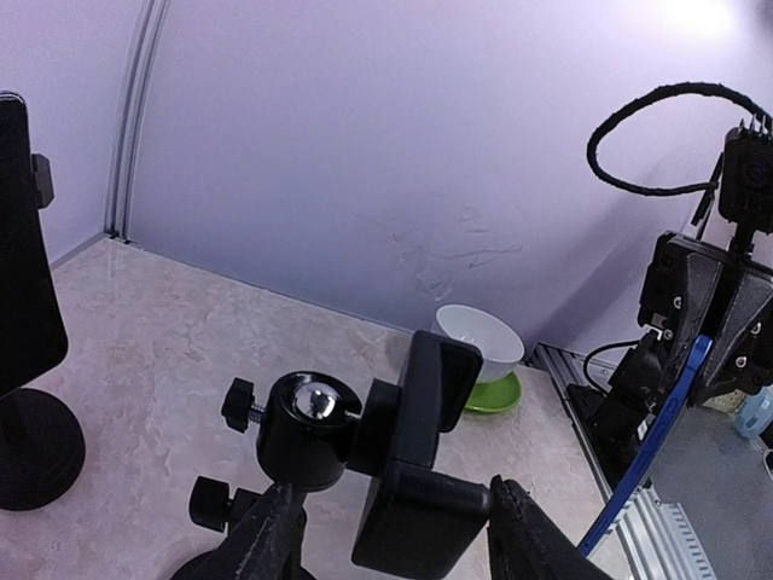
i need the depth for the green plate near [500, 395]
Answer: ~49.9 centimetres
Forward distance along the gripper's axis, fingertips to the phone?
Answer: ~7.6 centimetres
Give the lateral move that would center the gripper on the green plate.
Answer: 13.8 centimetres right
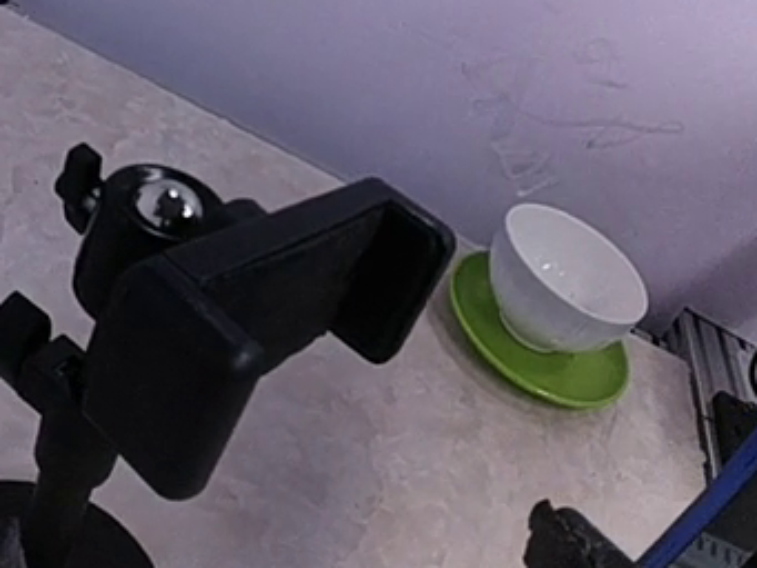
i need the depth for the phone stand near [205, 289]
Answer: ~11.3 centimetres
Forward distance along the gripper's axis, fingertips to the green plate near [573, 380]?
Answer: ~30.8 centimetres
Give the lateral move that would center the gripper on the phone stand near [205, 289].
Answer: 1.0 centimetres left
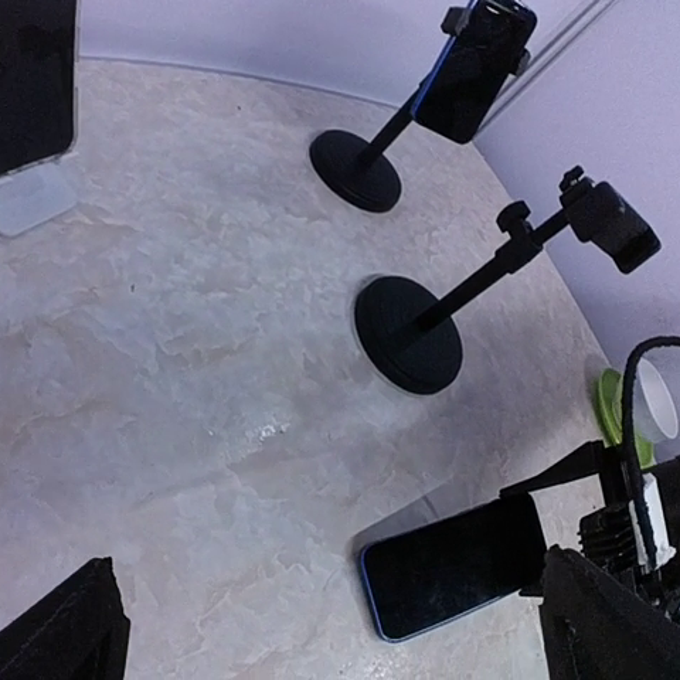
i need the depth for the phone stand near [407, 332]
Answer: ~41.7 centimetres
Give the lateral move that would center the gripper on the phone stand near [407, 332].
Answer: 6.9 centimetres right
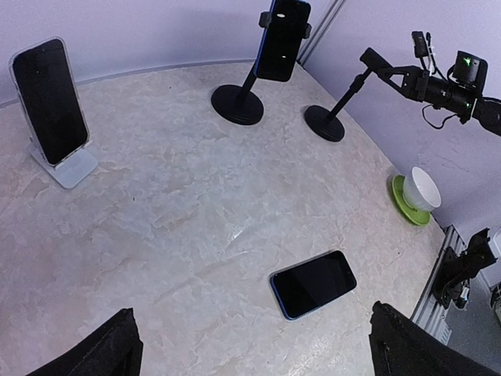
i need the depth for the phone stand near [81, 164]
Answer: ~33.9 centimetres
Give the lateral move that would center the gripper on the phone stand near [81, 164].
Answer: 24.0 centimetres left
